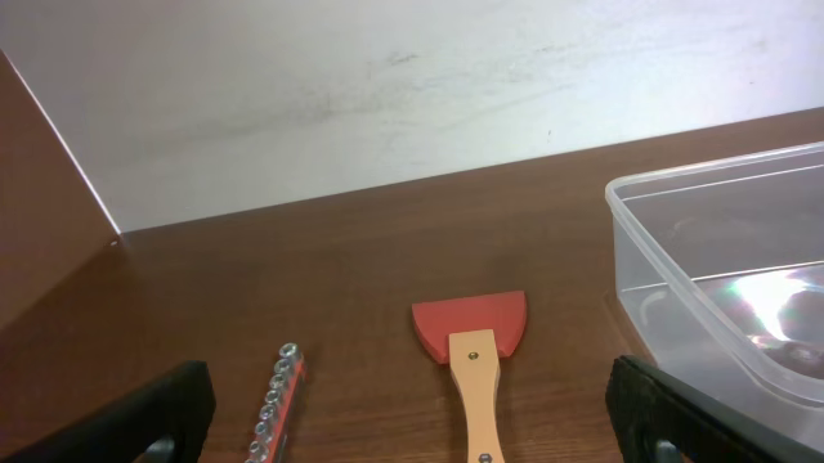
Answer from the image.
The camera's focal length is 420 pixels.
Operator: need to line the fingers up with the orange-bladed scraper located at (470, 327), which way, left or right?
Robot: Going by the photo, right.
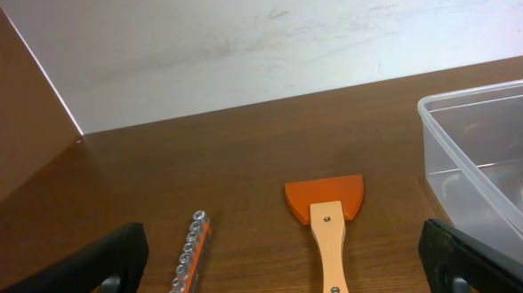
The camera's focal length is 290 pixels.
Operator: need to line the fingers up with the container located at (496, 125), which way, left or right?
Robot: Going by the photo, right.
